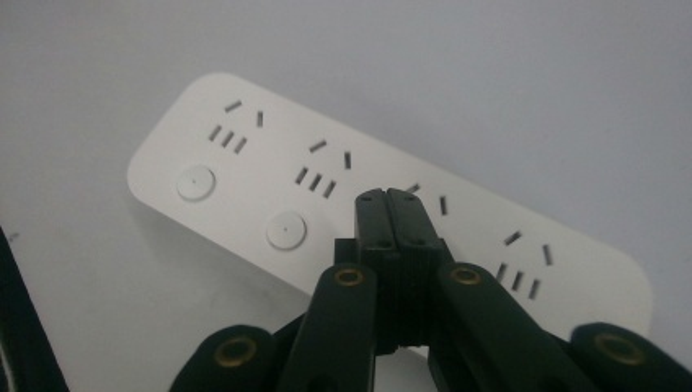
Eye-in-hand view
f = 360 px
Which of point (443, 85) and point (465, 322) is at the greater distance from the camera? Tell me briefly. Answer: Point (443, 85) is more distant.
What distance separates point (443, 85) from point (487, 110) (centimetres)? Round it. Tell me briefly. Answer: Just about 3 cm.
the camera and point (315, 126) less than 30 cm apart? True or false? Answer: True
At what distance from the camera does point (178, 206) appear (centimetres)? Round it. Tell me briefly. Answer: 14 cm, roughly.
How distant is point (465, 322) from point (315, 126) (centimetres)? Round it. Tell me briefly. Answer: About 11 cm apart.
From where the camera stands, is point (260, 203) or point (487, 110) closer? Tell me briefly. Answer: Point (260, 203).
